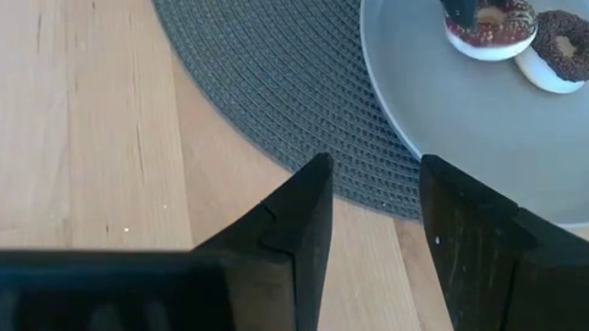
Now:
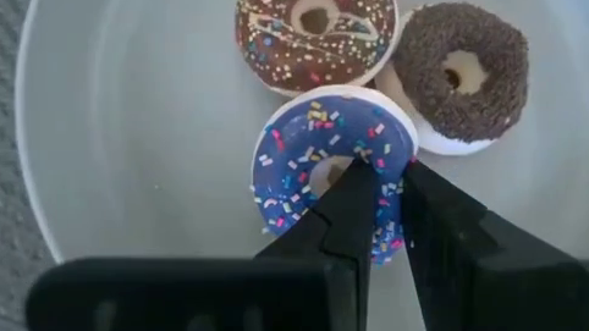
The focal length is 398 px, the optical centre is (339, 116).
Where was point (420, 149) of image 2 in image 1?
[542, 93]
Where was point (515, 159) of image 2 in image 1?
out of view
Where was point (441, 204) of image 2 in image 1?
on the gripper
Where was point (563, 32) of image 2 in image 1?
out of view
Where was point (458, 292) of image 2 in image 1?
on the gripper
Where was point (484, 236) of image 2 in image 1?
on the gripper
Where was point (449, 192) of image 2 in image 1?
on the gripper
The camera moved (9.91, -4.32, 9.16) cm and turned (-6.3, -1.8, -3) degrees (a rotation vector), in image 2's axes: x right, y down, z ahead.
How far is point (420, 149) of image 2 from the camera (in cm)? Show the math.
In image 1: (542, 93)
Lens distortion: small
Without the rotation = (542, 93) rotated by (6.3, 1.8, 3) degrees = (563, 59)
Disparity in x = 563 − 420 = 143 px
Pixels from centre = 563 − 339 = 224 px
Depth = (focal length × move right − pixels from centre × move ahead) ÷ disparity = (398 × 9.91 − 224 × 9.16) ÷ 143 = (3944.18 − 2051.84) ÷ 143 = 1892.34 ÷ 143 = 13.2 cm
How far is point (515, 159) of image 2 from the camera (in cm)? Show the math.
In image 1: out of view, so can't triangulate
Depth by eye ≈ 13.9 cm
